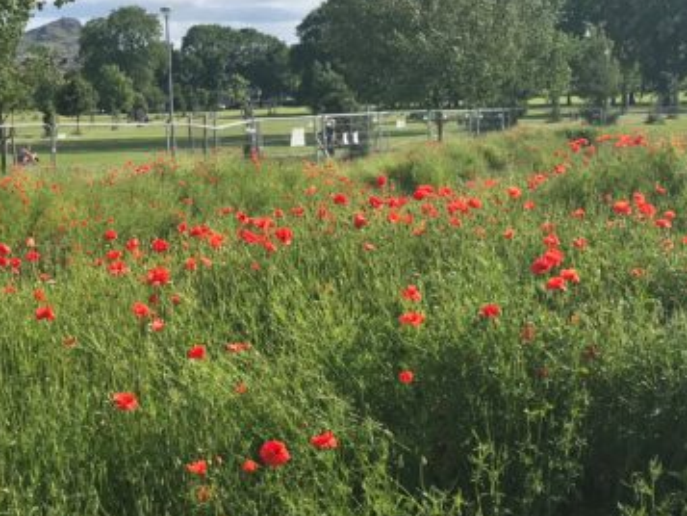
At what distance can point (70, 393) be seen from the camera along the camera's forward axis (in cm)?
375

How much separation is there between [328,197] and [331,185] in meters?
2.73

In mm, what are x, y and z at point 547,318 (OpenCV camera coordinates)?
(777, 238, 3959)

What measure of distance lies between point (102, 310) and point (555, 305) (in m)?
2.02

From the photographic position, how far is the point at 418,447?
3.49 metres

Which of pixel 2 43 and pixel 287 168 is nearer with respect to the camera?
pixel 287 168

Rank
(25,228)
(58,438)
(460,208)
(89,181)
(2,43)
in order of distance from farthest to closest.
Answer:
(2,43) > (89,181) > (25,228) > (460,208) > (58,438)

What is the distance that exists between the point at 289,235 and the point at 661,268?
1833mm

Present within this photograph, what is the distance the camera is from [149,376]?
370 cm

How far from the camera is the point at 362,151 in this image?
30492mm

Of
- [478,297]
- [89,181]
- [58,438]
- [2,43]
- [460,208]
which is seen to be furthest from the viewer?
[2,43]

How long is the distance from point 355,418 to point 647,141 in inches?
460

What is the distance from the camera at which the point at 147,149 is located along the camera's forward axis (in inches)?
1751

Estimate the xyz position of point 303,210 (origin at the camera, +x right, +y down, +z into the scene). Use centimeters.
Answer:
(-27, -31, 668)

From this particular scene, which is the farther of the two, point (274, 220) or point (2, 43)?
point (2, 43)

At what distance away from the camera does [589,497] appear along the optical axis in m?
3.67

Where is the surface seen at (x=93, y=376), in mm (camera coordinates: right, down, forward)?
(-992, 468, 3883)

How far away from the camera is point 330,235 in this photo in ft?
18.5

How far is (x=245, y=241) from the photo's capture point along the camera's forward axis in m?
5.46

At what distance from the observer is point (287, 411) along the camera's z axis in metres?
3.35

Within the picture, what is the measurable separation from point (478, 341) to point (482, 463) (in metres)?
0.80

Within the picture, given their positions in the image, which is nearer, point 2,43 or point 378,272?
point 378,272

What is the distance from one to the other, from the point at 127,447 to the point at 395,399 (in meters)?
1.01
